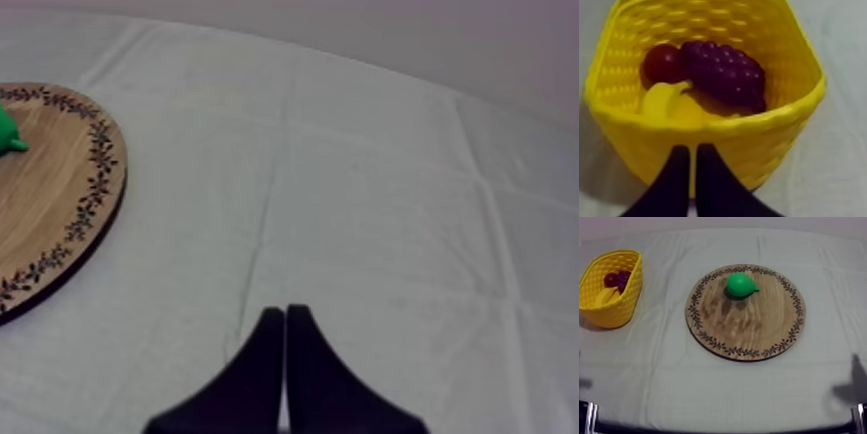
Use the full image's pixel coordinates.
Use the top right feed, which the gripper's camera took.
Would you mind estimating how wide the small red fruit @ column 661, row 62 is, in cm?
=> 4.4 centimetres
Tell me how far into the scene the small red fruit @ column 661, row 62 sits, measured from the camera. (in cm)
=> 40.3 centimetres
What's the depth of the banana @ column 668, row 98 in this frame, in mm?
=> 368 millimetres
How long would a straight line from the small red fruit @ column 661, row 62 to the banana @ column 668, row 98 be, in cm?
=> 5.2 centimetres
